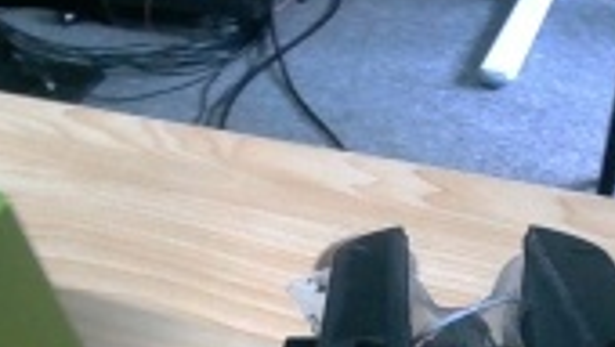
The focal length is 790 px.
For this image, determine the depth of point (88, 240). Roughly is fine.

0.43 metres

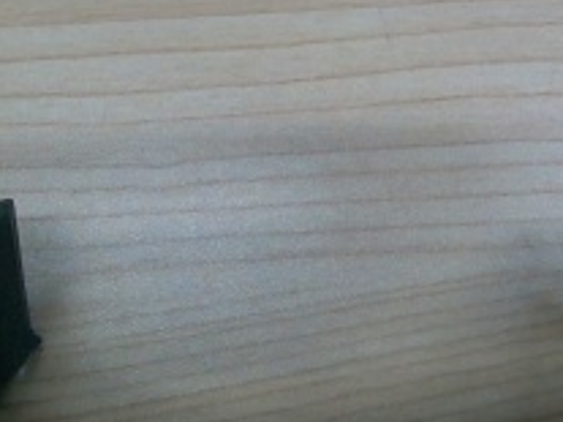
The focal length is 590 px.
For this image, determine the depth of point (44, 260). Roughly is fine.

0.10 metres

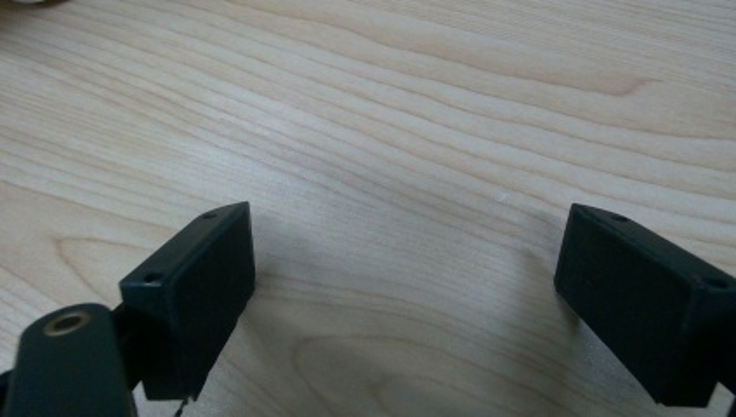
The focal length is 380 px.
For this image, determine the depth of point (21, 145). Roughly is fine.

0.12 metres

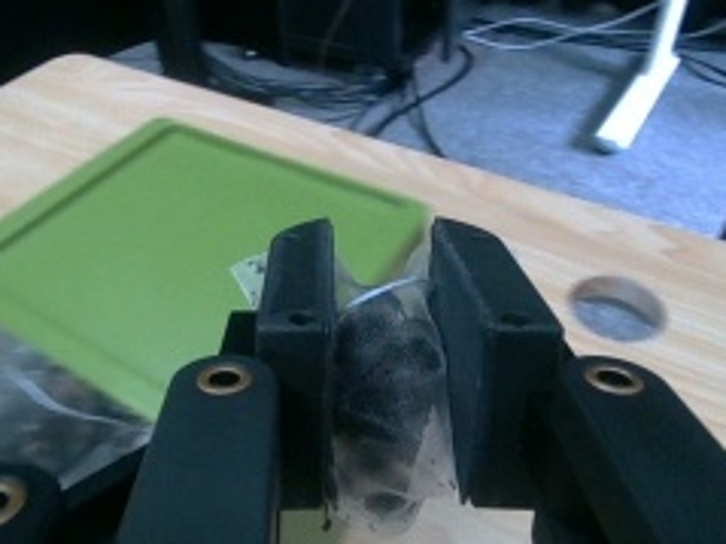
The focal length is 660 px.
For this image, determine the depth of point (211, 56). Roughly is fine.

1.75 metres

